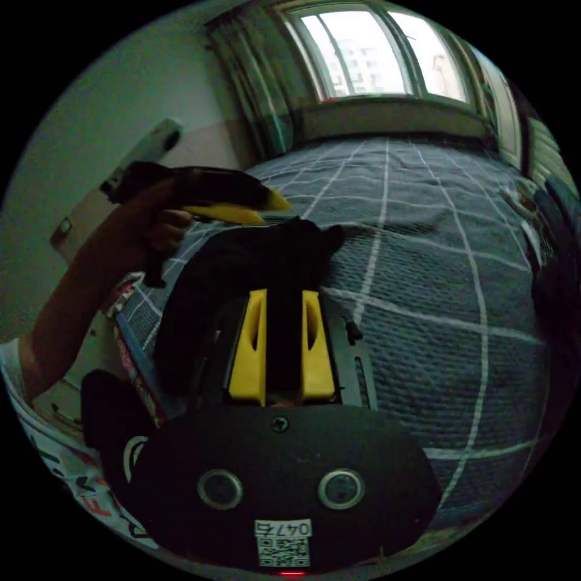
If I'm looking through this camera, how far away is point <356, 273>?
~30 cm
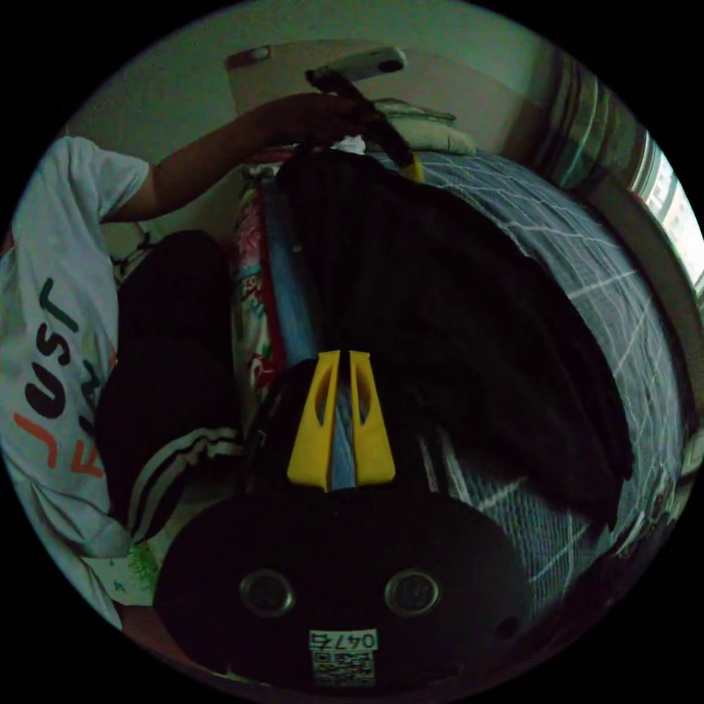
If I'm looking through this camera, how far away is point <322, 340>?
~26 cm
